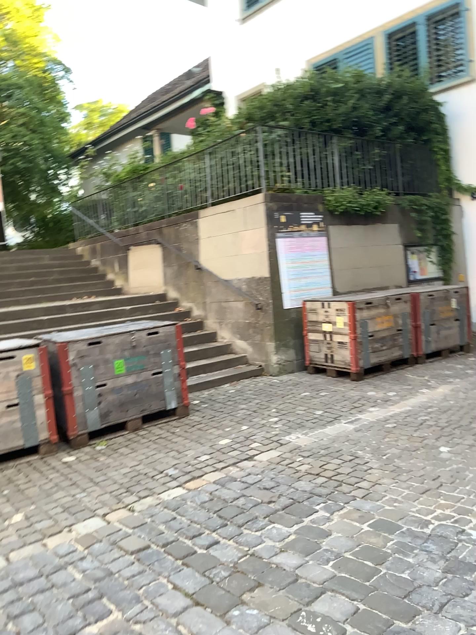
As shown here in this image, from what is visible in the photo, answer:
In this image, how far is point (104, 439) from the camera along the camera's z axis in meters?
4.80

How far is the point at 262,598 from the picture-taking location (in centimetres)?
220

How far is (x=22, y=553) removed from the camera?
115 inches

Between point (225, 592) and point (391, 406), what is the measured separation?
3019mm

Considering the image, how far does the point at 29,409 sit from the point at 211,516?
6.91 feet

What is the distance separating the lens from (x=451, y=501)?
9.33 ft

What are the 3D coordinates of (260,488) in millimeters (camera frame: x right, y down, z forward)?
(150, 1140, 3379)

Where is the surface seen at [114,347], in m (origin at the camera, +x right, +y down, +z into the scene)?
(-1.14, 0.34, 4.88)

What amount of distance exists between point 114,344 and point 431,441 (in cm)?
283

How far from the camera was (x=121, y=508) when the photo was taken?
3334 mm

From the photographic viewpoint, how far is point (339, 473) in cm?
347

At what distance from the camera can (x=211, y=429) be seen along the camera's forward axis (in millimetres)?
4816

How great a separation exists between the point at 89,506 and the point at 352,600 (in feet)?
6.42

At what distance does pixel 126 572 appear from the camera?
2.55 m

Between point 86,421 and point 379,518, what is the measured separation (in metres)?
2.88

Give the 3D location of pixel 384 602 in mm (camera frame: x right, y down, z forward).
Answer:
(577, 1144, 2066)

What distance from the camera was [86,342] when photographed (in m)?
4.77
